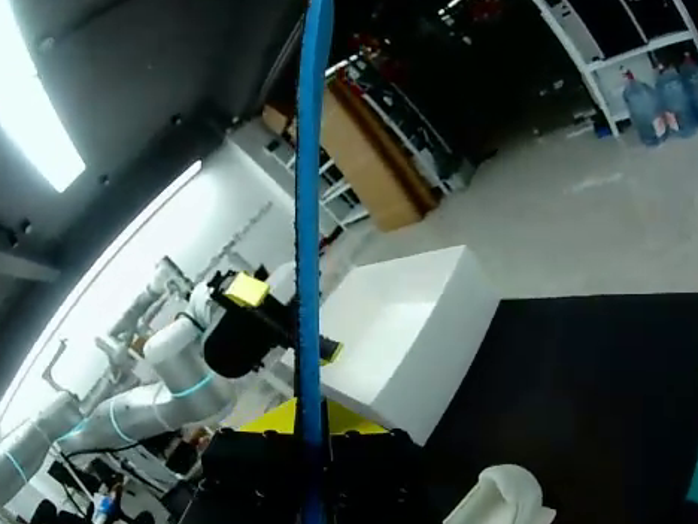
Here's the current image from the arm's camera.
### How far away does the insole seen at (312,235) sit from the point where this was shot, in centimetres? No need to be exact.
~9cm

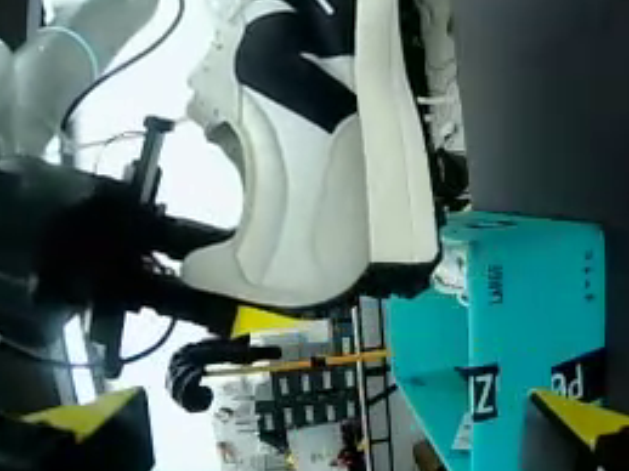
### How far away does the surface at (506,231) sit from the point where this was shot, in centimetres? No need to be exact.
~50cm

